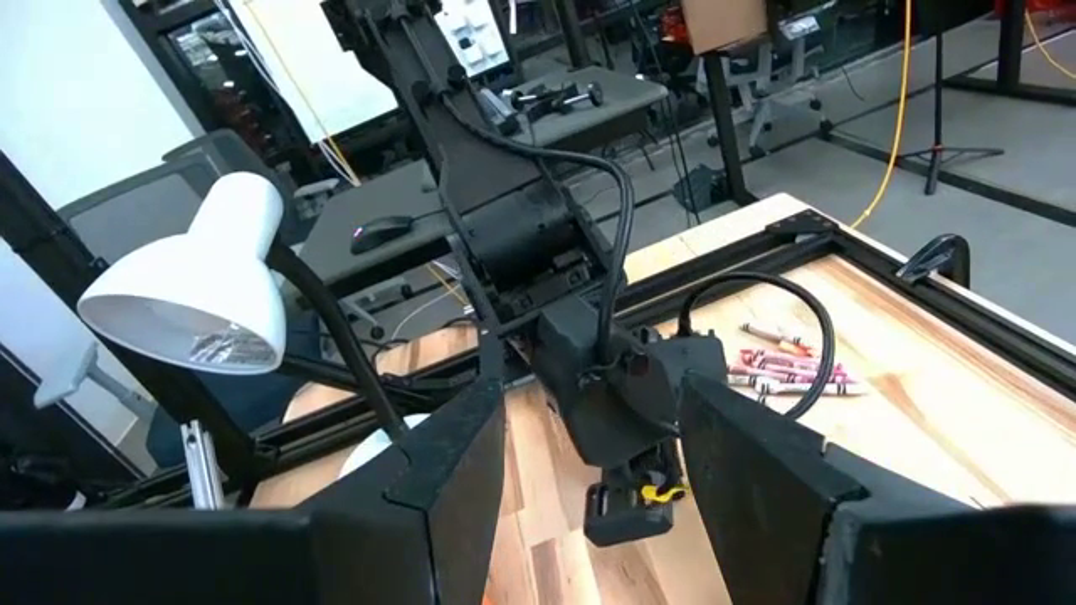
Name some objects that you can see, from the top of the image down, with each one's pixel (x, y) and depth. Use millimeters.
- black tripod: [938, 153], 2261 mm
- black computer mouse: [370, 236], 1001 mm
- white desk lamp: [205, 298], 348 mm

